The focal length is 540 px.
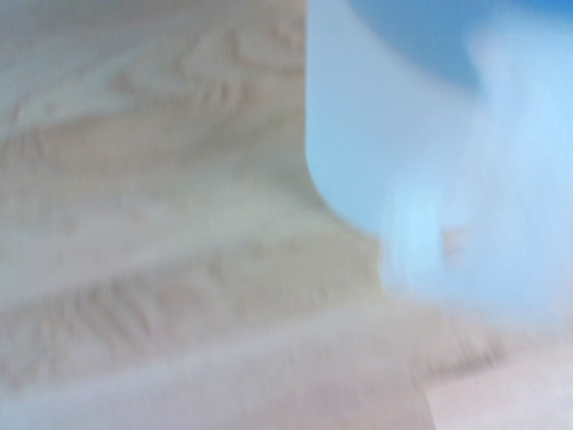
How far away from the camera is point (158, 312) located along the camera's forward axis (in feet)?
1.048

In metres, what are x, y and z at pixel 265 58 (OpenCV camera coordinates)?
(-0.013, -0.103, 0.356)

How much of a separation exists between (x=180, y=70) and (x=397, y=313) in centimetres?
20.5

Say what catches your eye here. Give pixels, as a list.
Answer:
- jug (429, 152)

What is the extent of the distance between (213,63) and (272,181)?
0.089m

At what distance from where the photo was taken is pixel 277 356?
12.41 inches

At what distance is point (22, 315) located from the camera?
318mm

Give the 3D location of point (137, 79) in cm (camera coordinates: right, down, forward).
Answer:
(-9.5, -8.8, 35.1)

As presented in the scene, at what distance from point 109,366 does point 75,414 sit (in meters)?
0.031

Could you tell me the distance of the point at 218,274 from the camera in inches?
12.78

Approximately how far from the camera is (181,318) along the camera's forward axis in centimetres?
31.9

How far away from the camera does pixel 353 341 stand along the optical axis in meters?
0.317

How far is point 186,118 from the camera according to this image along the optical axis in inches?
13.61

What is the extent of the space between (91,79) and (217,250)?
13.8 cm

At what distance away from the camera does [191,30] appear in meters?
0.359
